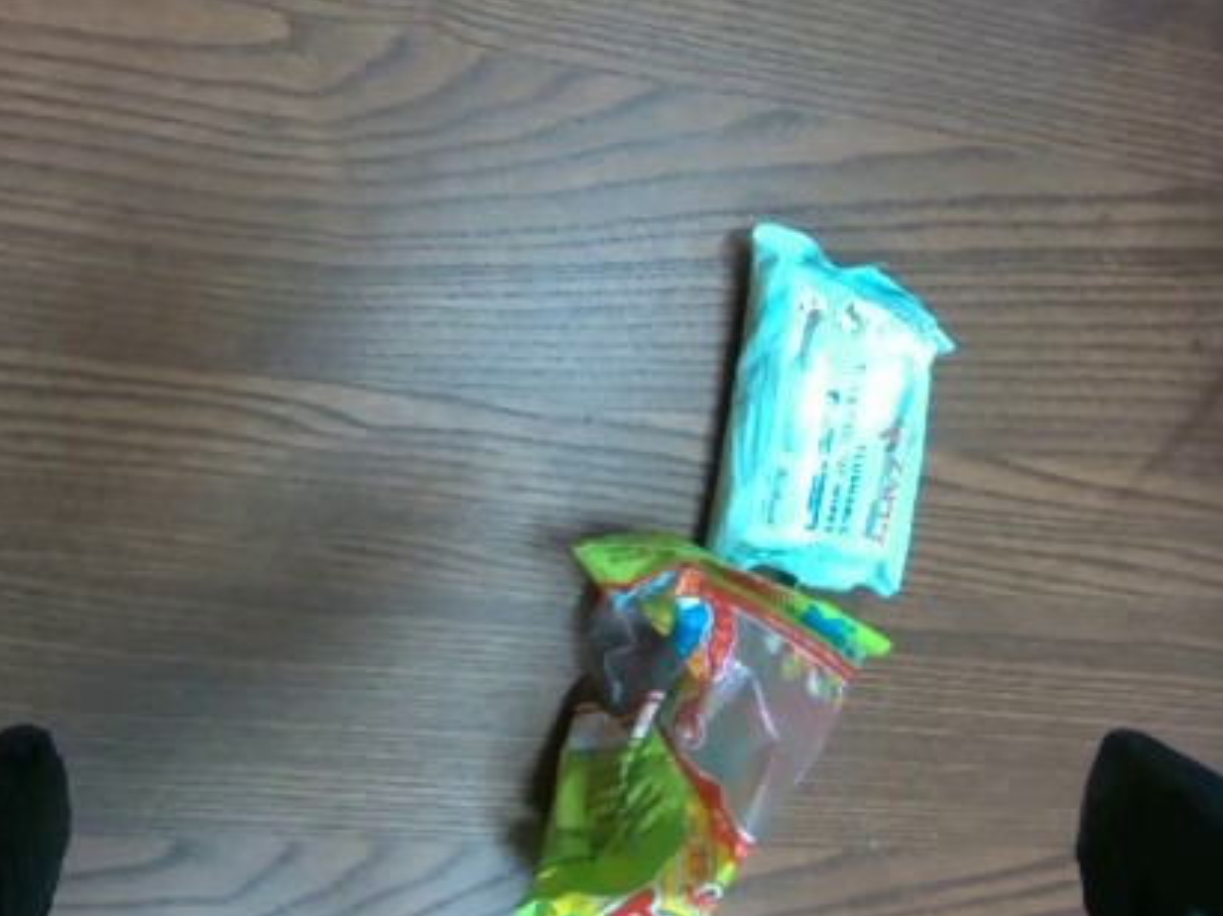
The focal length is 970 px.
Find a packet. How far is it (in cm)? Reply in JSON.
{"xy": [843, 340], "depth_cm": 33.6}
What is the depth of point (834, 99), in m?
0.36
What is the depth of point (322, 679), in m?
0.34
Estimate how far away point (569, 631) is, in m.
0.36
